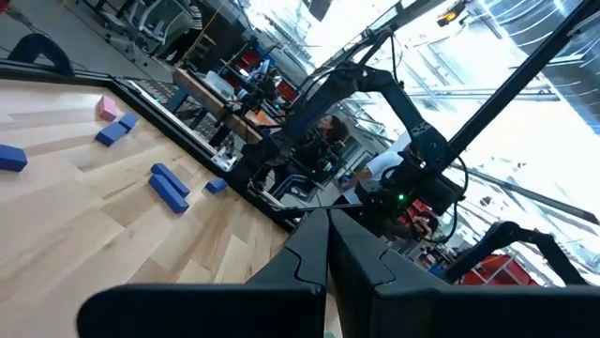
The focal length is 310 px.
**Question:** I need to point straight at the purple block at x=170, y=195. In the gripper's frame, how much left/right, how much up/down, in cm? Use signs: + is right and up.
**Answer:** -22.4, -14.7

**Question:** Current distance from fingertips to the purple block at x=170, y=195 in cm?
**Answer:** 43.9

